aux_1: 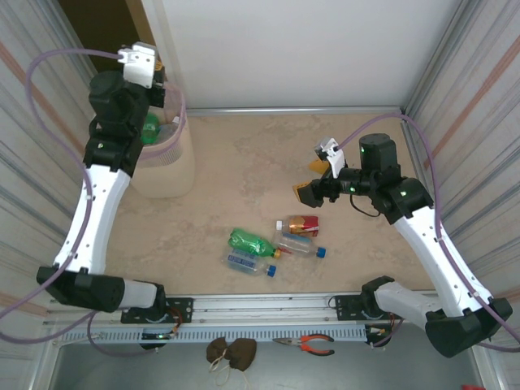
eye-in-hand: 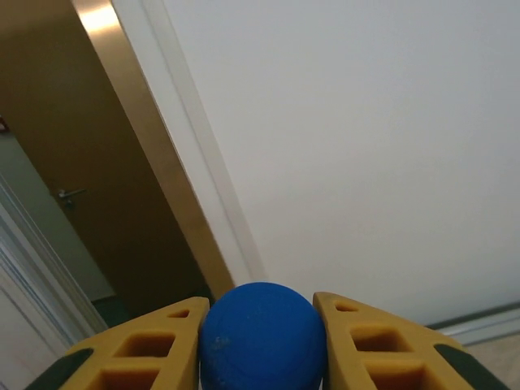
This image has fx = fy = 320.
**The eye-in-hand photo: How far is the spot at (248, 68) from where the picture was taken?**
45 cm.

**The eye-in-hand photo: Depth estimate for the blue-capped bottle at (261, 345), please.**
7 cm.

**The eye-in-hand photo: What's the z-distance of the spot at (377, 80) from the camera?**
46 cm.

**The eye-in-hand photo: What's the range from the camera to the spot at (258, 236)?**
57 cm.

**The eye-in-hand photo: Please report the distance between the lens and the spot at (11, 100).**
151 cm.

